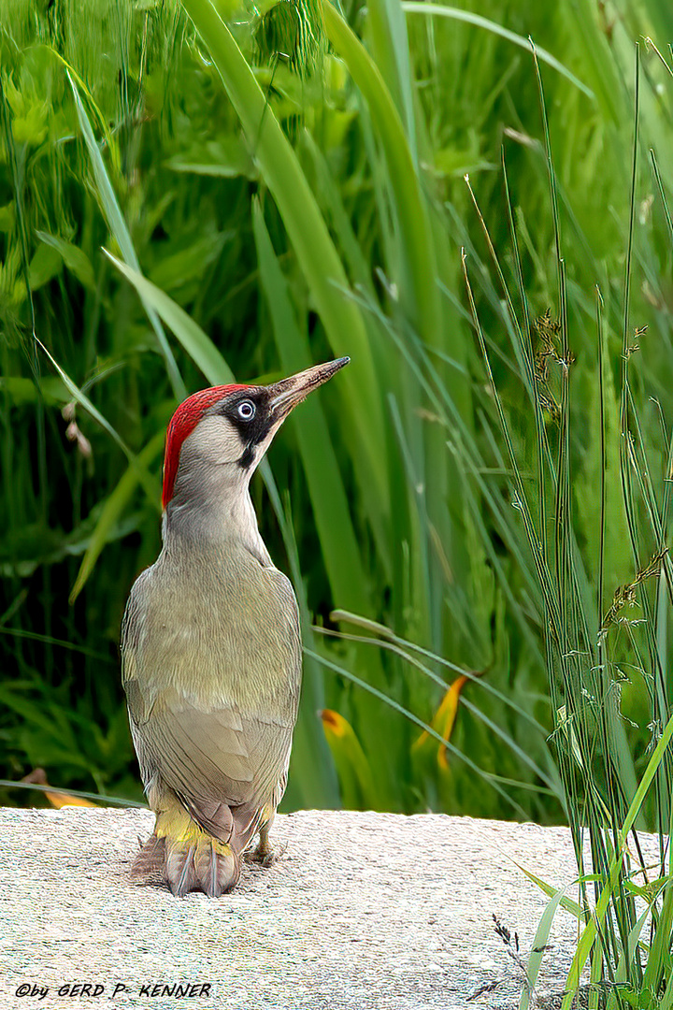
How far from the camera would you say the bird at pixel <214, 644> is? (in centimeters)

88.7 centimeters.

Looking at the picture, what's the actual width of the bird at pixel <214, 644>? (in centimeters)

8.7 centimeters.

